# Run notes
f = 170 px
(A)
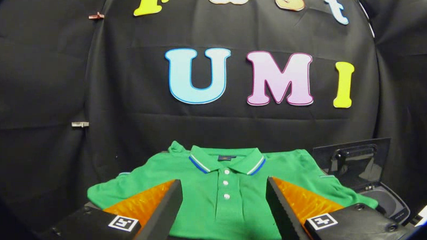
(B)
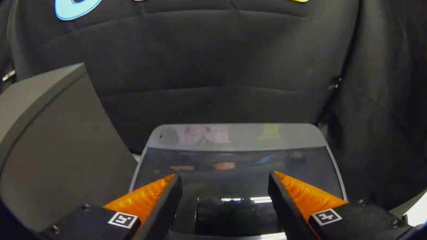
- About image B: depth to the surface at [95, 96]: 20 cm
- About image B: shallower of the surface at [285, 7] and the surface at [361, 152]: The surface at [285, 7]
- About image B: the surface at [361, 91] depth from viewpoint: 54 cm
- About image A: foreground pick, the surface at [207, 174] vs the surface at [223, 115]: The surface at [207, 174]
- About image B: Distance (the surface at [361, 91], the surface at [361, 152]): 33 cm
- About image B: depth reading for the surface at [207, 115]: 83 cm
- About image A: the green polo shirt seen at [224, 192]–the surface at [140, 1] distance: 109 cm
